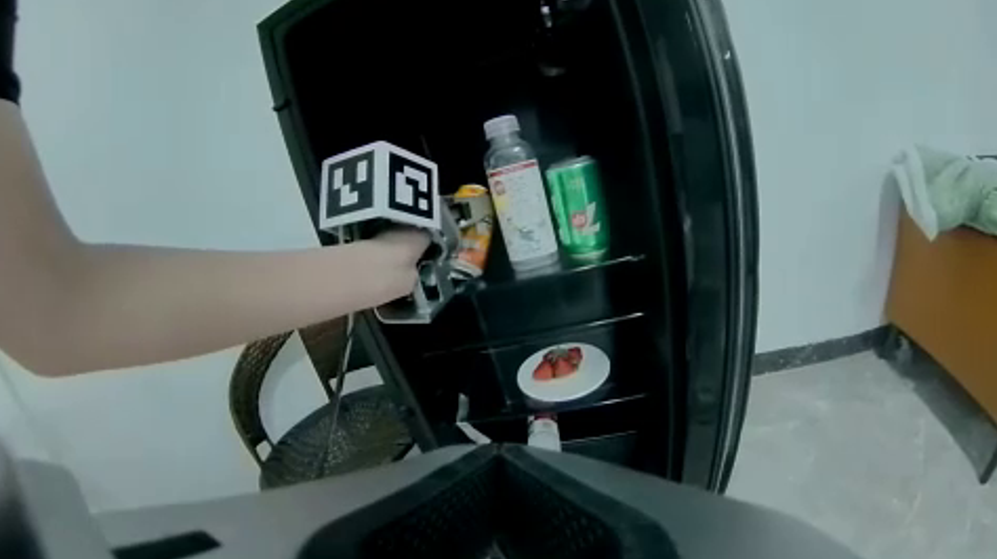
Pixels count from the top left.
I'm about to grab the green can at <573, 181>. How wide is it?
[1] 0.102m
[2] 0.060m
[2] 0.060m
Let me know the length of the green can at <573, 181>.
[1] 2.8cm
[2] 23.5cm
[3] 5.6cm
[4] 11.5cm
[4] 11.5cm
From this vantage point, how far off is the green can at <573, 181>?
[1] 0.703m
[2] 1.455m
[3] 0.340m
[3] 0.340m
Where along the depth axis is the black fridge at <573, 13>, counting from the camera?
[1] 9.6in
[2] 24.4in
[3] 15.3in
[1] 9.6in
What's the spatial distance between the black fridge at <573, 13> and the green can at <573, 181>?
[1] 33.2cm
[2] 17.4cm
[2] 17.4cm
